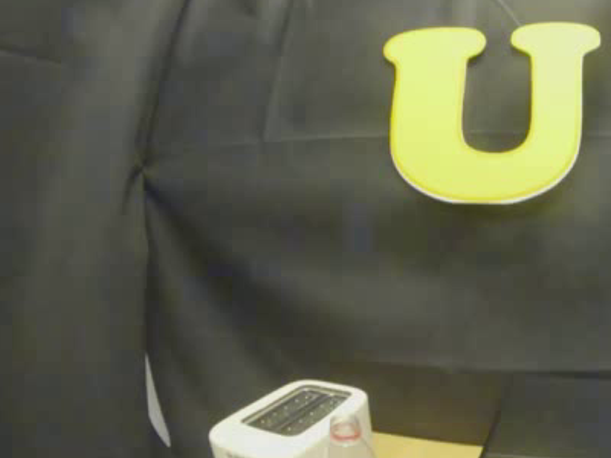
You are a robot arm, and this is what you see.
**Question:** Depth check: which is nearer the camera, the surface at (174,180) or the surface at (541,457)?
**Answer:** the surface at (541,457)

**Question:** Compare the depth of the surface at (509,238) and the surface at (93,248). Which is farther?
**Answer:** the surface at (93,248)

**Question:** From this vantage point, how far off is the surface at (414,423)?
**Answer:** roughly 31.2 in

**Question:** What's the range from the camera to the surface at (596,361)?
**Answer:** roughly 24.5 in

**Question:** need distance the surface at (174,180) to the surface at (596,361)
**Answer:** roughly 35.1 in

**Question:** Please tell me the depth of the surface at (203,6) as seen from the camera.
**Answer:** roughly 39.7 in

